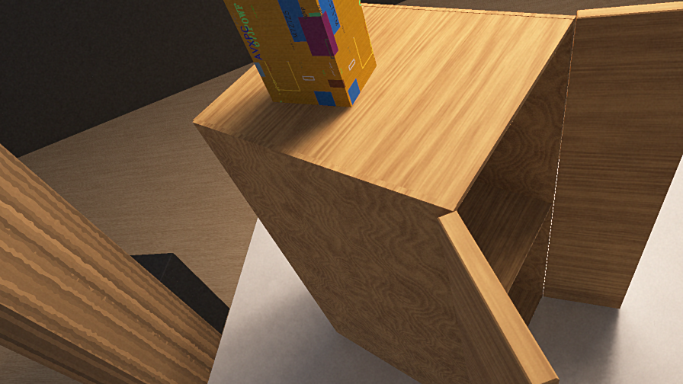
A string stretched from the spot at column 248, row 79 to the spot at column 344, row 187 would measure 20.6cm.
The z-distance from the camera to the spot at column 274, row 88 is 42.7cm.
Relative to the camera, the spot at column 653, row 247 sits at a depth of 78.9cm.
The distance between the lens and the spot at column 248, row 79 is 49.1cm.
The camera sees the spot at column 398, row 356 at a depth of 70.3cm.
